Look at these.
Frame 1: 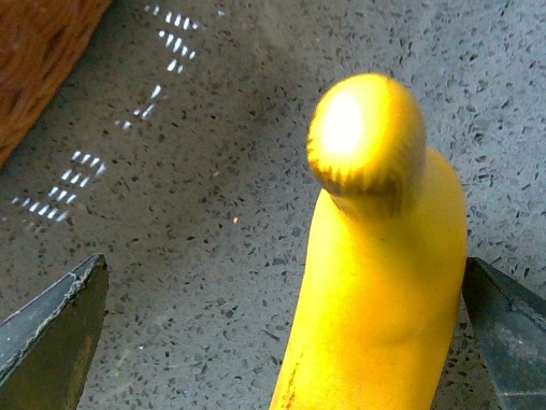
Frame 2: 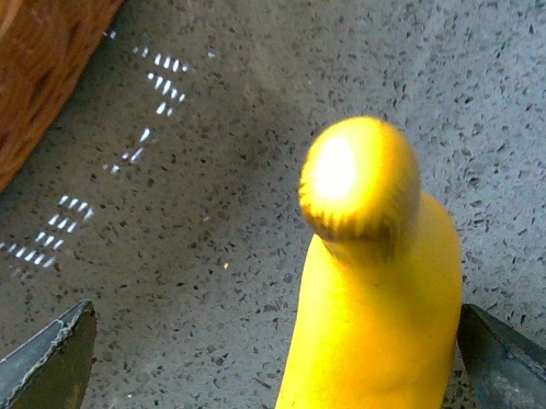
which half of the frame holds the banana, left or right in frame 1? right
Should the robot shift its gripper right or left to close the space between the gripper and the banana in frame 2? right
